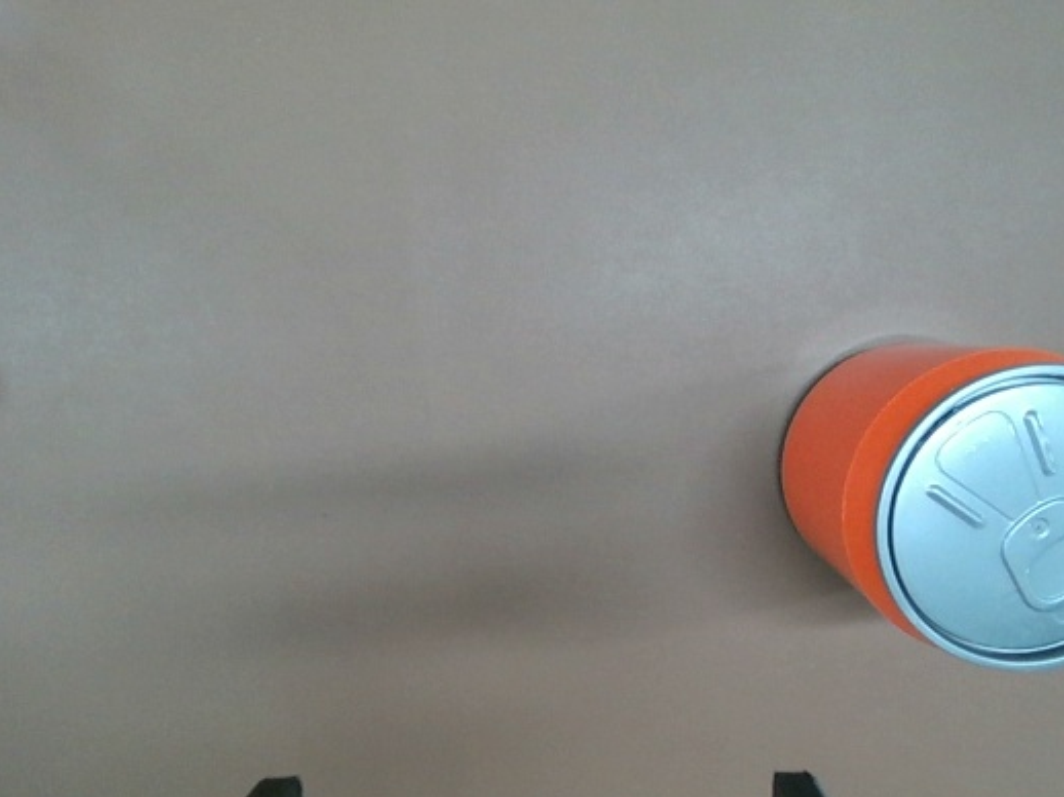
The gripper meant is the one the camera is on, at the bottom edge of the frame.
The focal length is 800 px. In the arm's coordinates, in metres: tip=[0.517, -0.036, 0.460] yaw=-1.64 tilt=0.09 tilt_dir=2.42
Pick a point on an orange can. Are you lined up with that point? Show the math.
Orange can: pixel (1001, 494)
Where the gripper would land: (604, 463)
Error right in the image ≈ 0.213 m
Error up in the image ≈ 0.013 m (as if seen from straight overhead; perspective puts the point's pixel below the landing spot)
Image right, in the arm's axes = (cos(yaw), sin(yaw)) = (cos(-1.64), sin(-1.64)) = (-0.069, -0.998)
Image up, in the arm's axes = (-sin(yaw), cos(yaw)) = (0.998, -0.069)
Move = error right · image right + error up · image up = 0.213 · (-0.069, -0.998) + 0.013 · (0.998, -0.069) = (-0.002, -0.213) m
Goal = tip + move = (0.517, -0.036) + (-0.002, -0.213) = (0.515, -0.249) m
Distance to move = √((-0.002)² + (-0.213)²) = 0.213 m
Lined up (within 0.02 m)? 0.213 ≥ 0.02, so no
